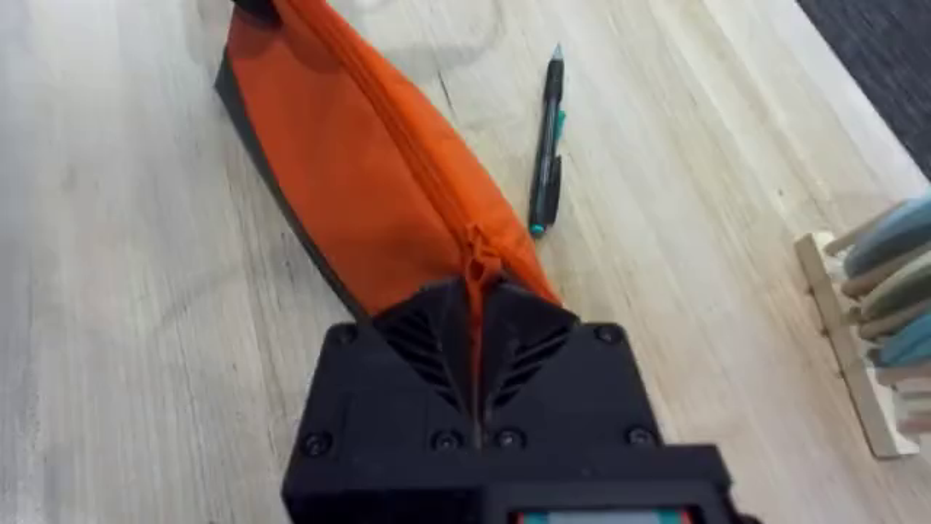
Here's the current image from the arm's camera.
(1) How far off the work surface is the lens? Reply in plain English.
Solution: The lens's height over the work surface is 26.3 centimetres.
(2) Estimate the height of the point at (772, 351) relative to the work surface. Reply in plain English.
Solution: The point at (772, 351) is 0.0 centimetres above the work surface.
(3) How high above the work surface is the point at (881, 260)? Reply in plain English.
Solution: Measured up from the work surface, the point at (881, 260) is at 5.0 centimetres.
